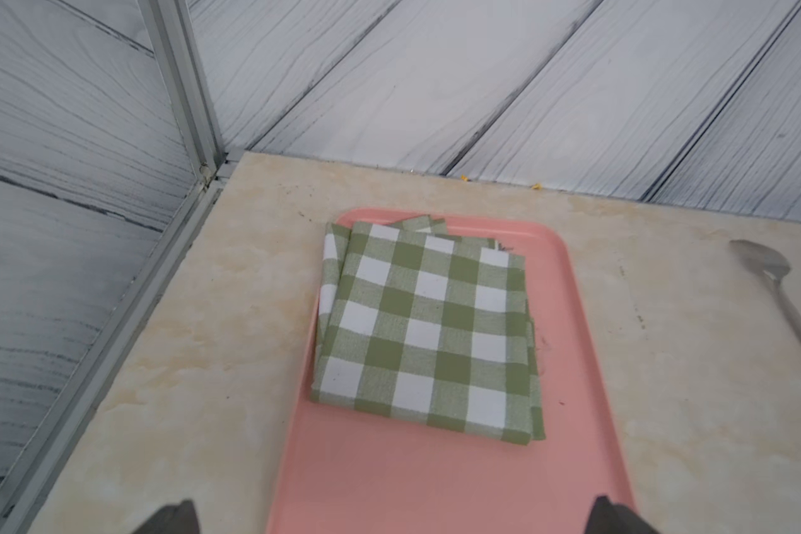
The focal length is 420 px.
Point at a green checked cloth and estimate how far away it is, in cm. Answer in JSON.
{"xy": [426, 329], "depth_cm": 31.1}
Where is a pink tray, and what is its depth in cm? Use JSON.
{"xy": [426, 526], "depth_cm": 25.0}
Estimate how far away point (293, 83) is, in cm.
44.8
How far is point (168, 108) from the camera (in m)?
0.45
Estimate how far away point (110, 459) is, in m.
0.27
